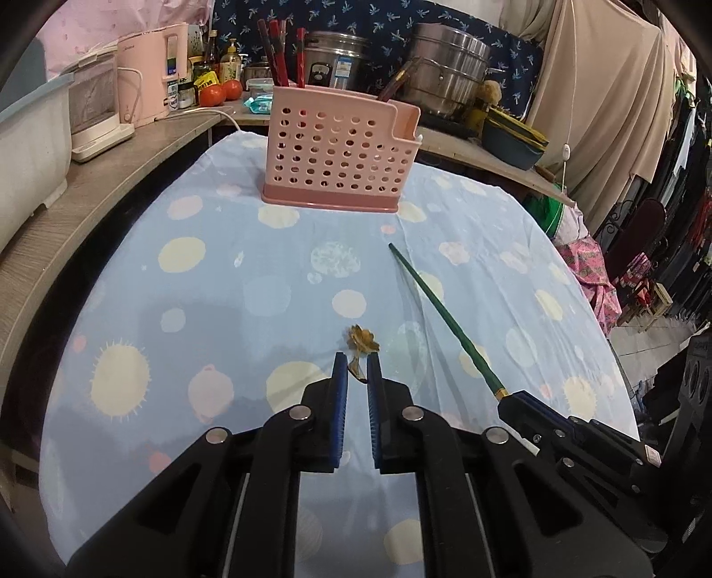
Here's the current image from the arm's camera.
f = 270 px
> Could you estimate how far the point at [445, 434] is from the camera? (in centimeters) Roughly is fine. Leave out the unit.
7
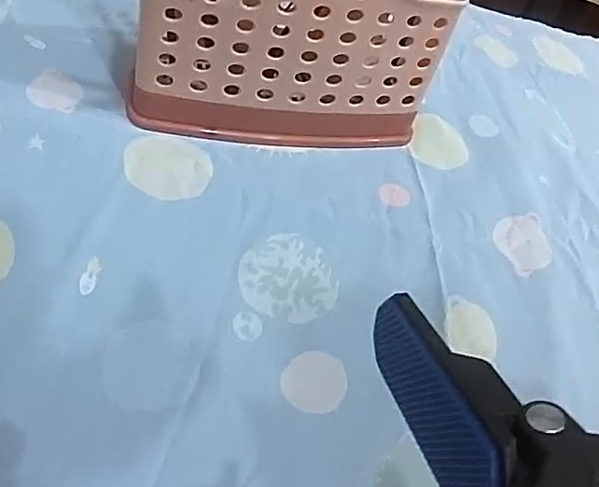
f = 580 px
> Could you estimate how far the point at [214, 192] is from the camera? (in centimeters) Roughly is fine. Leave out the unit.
30
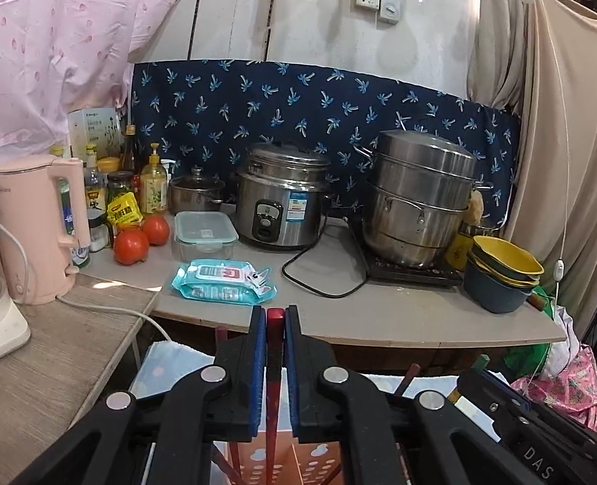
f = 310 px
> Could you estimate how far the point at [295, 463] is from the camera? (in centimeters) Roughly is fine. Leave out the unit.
22
